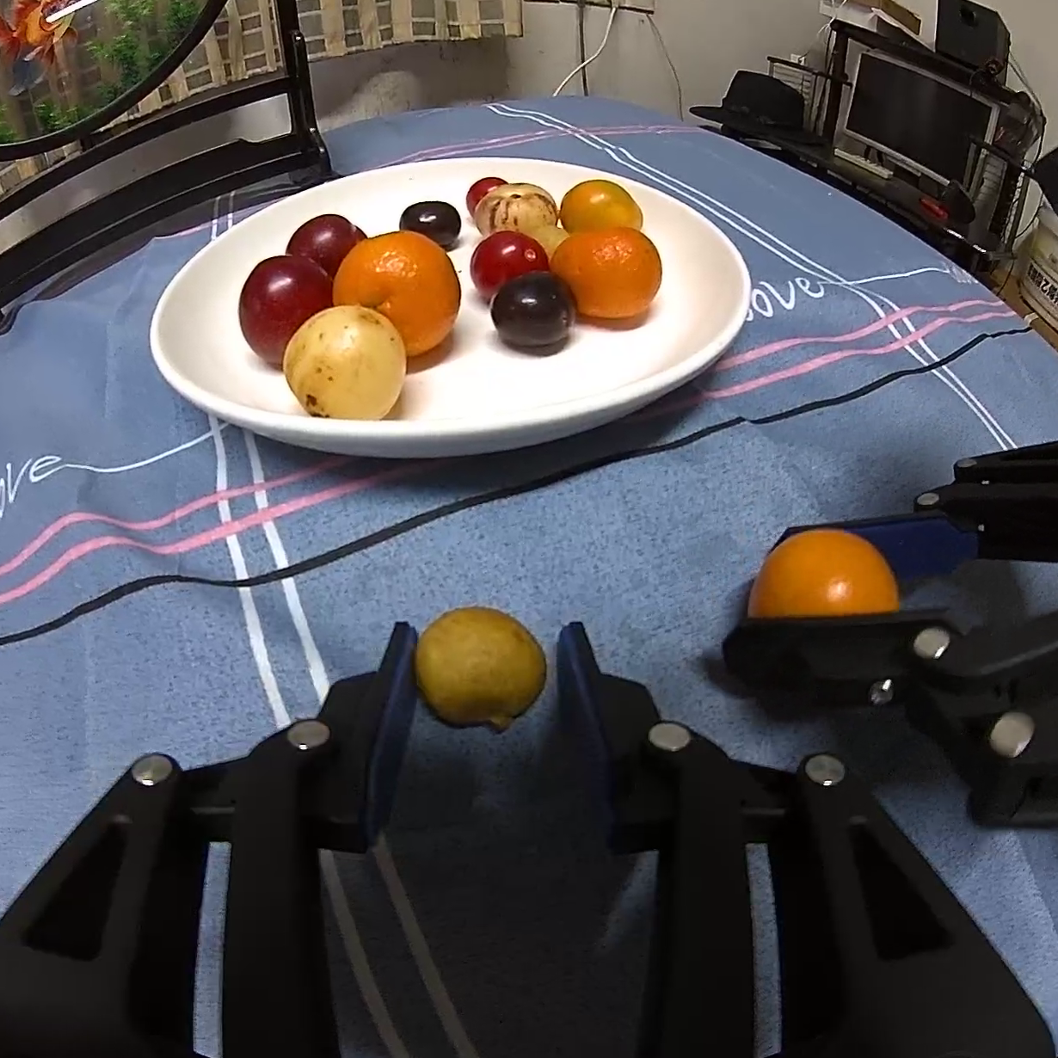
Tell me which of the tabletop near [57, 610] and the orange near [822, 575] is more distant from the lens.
the tabletop
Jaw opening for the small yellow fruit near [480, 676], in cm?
2.9 centimetres
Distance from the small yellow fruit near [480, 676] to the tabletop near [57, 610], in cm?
14.4 centimetres
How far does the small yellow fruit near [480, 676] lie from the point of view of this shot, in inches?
4.1 inches
